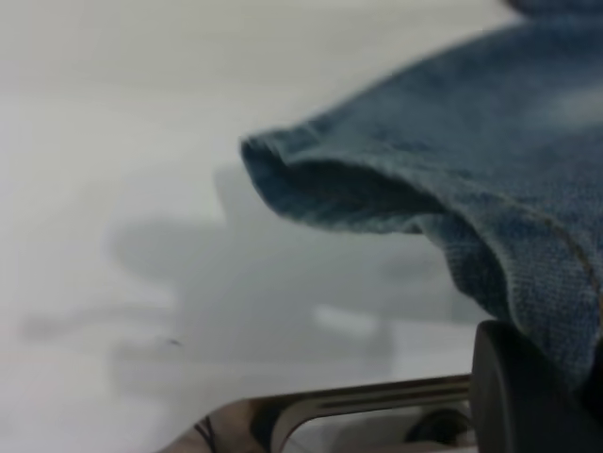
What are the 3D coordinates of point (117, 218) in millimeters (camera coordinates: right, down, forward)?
(-95, -7, 288)

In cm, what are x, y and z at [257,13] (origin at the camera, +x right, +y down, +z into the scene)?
(-2.6, -11.5, 30.3)

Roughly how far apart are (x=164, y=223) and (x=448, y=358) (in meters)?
0.16

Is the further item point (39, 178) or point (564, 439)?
point (39, 178)

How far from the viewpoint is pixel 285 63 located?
0.30m

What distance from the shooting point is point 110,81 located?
0.946ft

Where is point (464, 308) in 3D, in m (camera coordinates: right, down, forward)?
(0.084, 0.040, 0.312)

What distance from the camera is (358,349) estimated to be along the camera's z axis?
30.2cm

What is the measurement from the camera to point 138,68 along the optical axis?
0.953ft

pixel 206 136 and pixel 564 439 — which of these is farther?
pixel 206 136

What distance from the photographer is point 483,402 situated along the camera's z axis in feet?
0.38

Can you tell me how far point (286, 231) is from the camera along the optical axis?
30.0cm

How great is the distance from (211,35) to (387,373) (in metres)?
0.20

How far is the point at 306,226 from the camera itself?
0.30 m

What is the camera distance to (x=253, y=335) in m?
0.29

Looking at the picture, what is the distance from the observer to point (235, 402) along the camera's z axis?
0.958ft

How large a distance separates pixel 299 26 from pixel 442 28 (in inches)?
3.09

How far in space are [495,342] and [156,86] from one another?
23.0 centimetres

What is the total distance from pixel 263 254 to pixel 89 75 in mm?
123

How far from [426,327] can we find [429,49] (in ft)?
0.49
